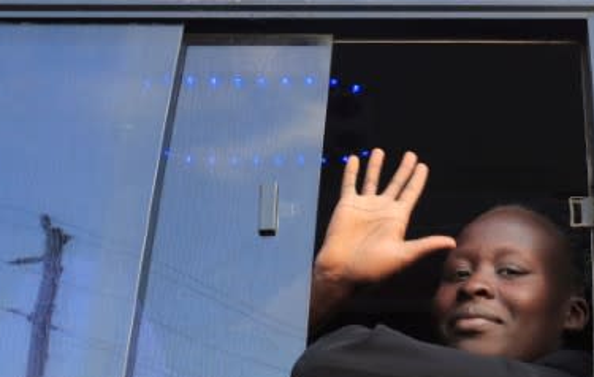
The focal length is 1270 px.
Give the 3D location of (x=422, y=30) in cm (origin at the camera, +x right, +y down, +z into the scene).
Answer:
(25, -31, 250)

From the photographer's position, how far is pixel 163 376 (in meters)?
2.19

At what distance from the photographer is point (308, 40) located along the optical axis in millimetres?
2549

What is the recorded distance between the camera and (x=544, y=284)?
9.00 feet

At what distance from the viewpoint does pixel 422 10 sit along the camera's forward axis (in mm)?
2488

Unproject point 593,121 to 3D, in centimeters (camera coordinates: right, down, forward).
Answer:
(55, -12, 233)

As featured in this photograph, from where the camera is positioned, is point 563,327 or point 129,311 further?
point 563,327

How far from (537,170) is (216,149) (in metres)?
1.30

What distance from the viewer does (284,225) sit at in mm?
2352

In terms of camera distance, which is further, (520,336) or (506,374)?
(520,336)

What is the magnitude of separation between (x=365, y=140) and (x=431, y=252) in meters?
0.64

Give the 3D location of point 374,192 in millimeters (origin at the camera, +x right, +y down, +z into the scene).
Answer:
(158, 8, 2583)

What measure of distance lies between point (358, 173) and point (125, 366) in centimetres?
80

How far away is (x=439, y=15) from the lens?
2.48 metres

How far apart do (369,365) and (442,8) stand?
2.58 feet

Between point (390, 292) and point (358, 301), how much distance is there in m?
0.49

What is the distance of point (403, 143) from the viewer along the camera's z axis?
3285 mm

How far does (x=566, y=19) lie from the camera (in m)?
2.45

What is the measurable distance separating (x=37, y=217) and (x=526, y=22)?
3.27ft

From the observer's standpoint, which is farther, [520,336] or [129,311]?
[520,336]
